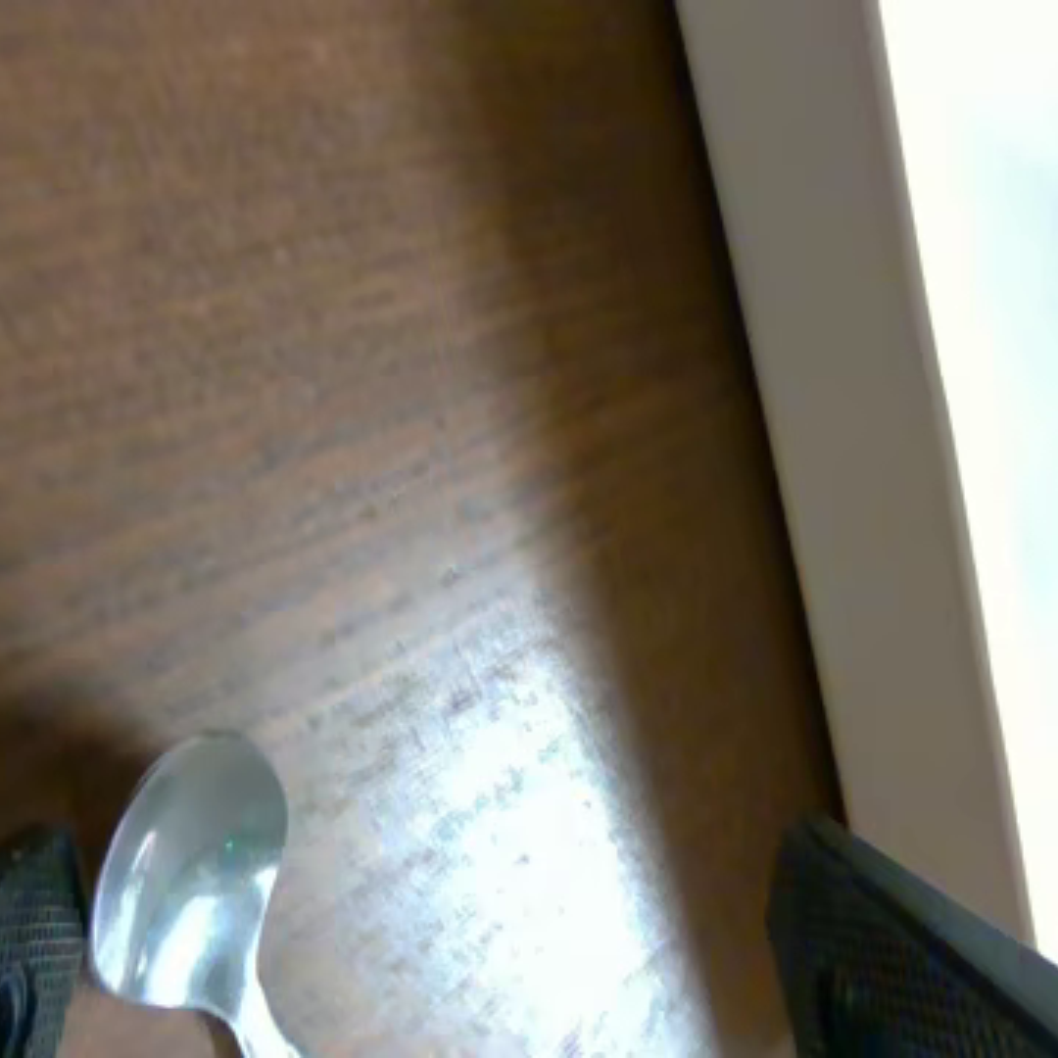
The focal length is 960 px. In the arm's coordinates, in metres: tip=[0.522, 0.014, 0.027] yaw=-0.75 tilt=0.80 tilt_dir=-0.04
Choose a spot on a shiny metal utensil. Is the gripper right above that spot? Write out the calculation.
Shiny metal utensil: at (198, 847)
Where the gripper would land: (268, 804)
Offset right in the image: about -0.011 m
Offset up in the image: about -0.003 m
Image right, in the arm's axes = (cos(yaw), sin(yaw)) = (cos(-0.75), sin(-0.75)) = (0.732, -0.682)
Image up, in the arm's axes = (-sin(yaw), cos(yaw)) = (0.682, 0.732)
Move = offset right * image right + offset up * image up = -0.011 * (0.732, -0.682) + (-0.003) * (0.682, 0.732) = (-0.010, 0.005) m
Target = tip + move = (0.522, 0.014) + (-0.010, 0.005) = (0.512, 0.019) m
Length of the move = sqrt((-0.010)^2 + 0.005^2) = 0.011 m
Lined up (within 0.02 m)? 0.011 < 0.02, so yes
